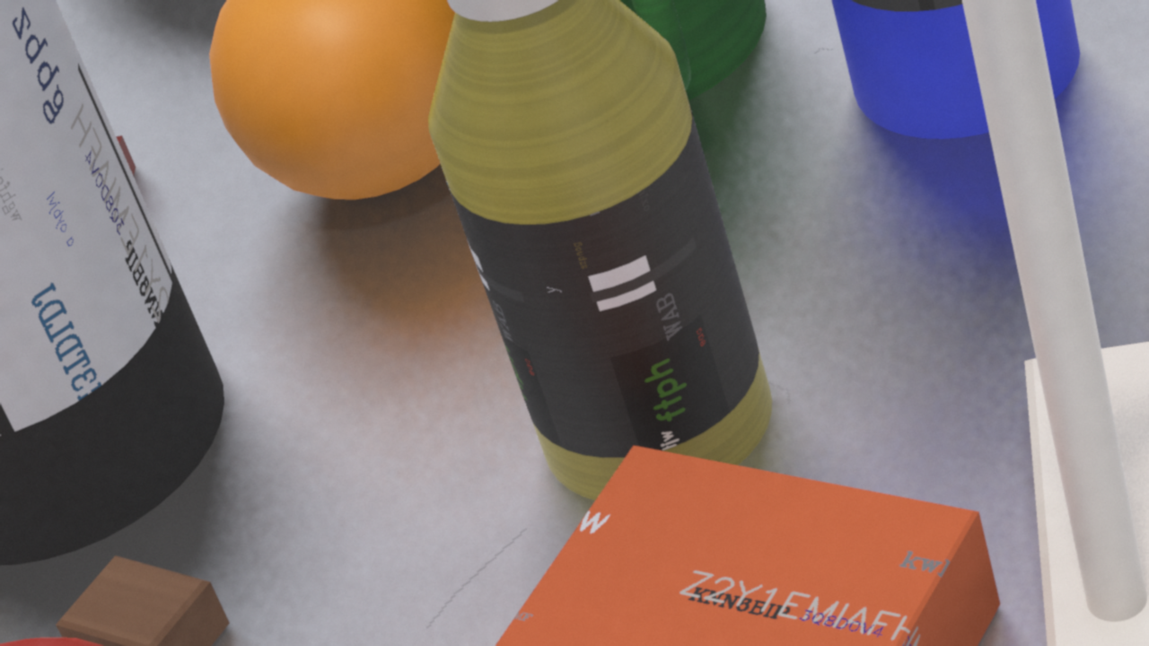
How far is the spot at pixel column 875, row 506 from where the picture was taken? (in mm) Format: JSON
Answer:
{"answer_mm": 607}
How much distance separates the camera from the spot at pixel column 528, row 374? (in mm) Format: JSON
Answer:
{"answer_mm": 657}
The spot at pixel column 404, row 127 vs the spot at pixel column 878, row 562: how much deeper into the scene is the first? (in mm) Format: JSON
Answer:
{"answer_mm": 161}
Please report the distance between the lens and the spot at pixel column 674, row 205. (in mm) Format: JSON
Answer:
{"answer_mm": 627}
Less than 300 mm between the lens and the spot at pixel column 1017, row 155? Format: JSON
Answer:
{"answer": false}
Need depth of the spot at pixel column 854, row 299 from the camera. (in mm) Format: JSON
Answer:
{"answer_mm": 706}
Kindly provide the distance between the spot at pixel column 878, row 562 and the spot at pixel column 854, row 299. (in mm) Format: JSON
Answer:
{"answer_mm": 125}
